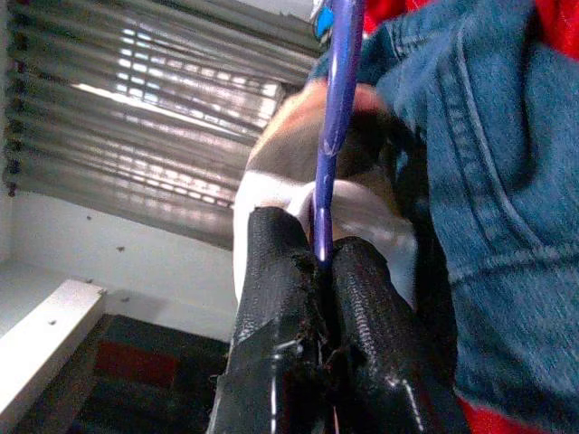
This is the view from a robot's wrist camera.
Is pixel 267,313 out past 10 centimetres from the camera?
no
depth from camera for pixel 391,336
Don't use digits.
six centimetres
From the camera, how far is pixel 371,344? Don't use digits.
six centimetres
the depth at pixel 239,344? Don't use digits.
six centimetres
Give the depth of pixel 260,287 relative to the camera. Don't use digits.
seven centimetres
